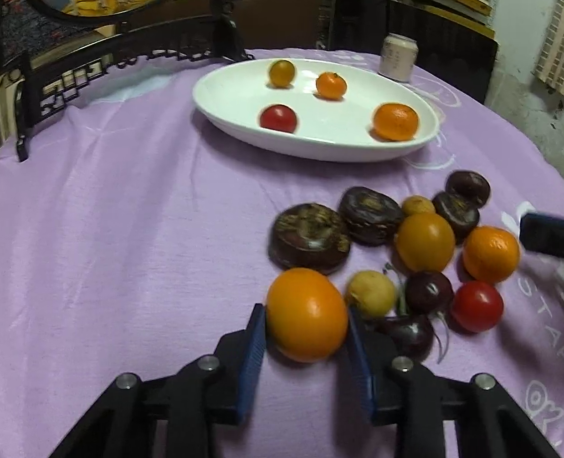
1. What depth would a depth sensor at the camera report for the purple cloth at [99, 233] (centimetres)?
16.0
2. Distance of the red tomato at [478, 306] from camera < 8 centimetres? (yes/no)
No.
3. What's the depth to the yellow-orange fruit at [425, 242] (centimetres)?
13.8
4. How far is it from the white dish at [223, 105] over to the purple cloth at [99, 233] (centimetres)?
18.1
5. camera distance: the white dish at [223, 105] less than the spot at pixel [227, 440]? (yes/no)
No.
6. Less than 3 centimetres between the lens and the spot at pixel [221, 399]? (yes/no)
No.
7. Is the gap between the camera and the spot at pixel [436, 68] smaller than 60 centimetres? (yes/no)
No.
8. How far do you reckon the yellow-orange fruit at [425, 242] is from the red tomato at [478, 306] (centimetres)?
4.6
